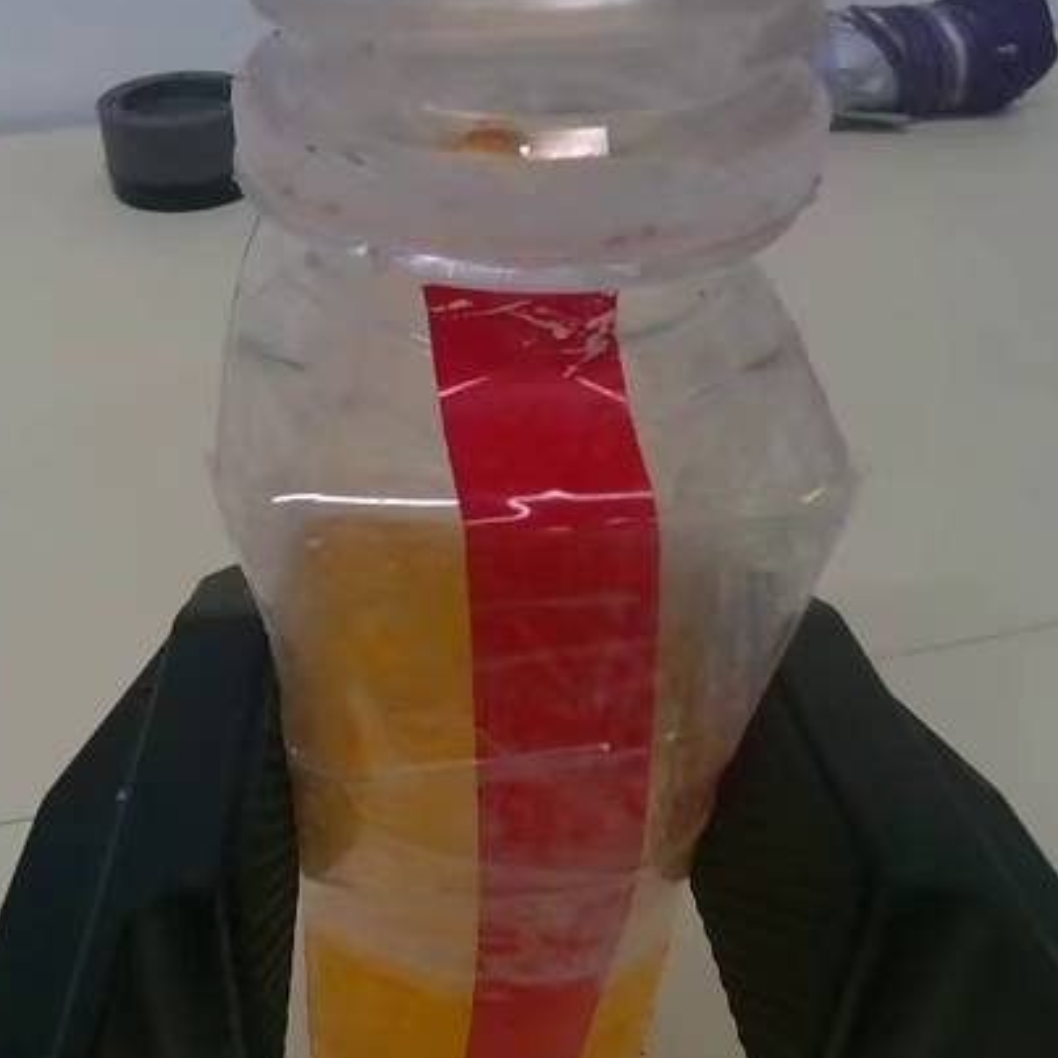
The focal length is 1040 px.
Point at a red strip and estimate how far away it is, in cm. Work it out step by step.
Position in the image: (542, 447)
Endpoints: (473, 703), (651, 696)
Size in pixels = √((651 - 473)² + (703 - 696)²) = 178 px
Real size ≈ 1.1 cm
Distance = focal length · real size / size in pixels = 1040 · 1.1 / 178 = 6.4 cm
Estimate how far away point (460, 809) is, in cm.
6.8
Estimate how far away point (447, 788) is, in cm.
6.7
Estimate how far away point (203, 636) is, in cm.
7.3
